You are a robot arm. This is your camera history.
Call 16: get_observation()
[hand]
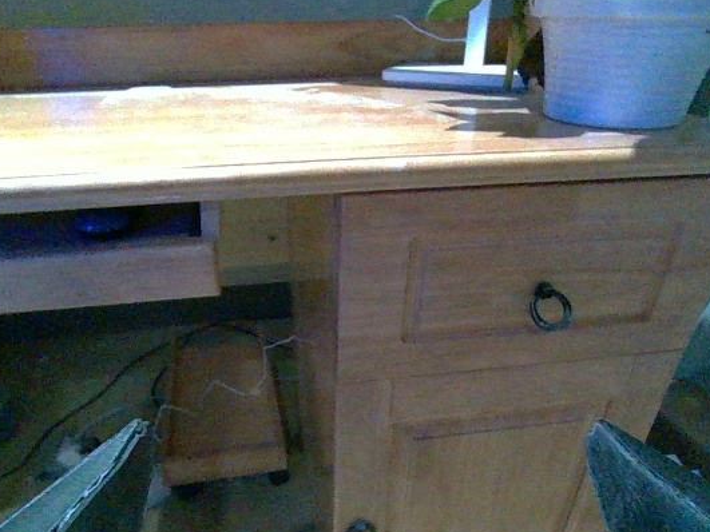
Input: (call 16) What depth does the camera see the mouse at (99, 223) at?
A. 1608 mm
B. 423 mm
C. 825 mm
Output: B. 423 mm
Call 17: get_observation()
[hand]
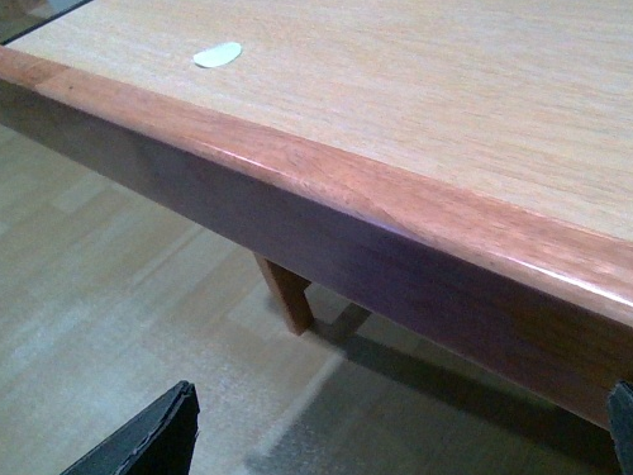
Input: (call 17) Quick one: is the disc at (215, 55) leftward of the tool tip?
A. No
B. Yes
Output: B. Yes
